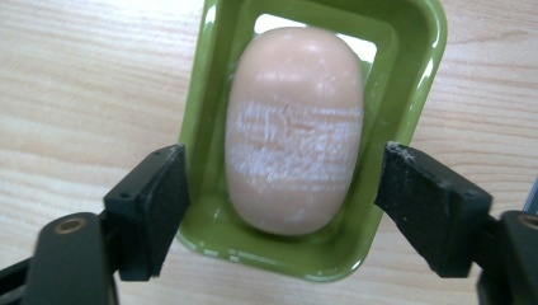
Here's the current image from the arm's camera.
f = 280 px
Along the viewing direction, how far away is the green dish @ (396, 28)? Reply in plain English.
The green dish @ (396, 28) sits about 0.118 meters away.

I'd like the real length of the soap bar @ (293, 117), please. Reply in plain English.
It measures roughly 0.085 meters.

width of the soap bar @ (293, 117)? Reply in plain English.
About 0.053 meters, judging by the image.

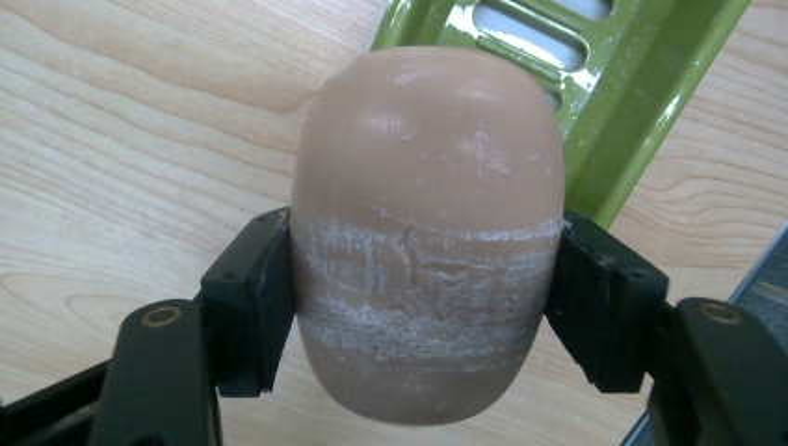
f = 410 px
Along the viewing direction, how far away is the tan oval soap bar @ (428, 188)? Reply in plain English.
The tan oval soap bar @ (428, 188) sits about 0.066 meters away.

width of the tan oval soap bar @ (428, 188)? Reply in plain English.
About 0.052 meters, judging by the image.

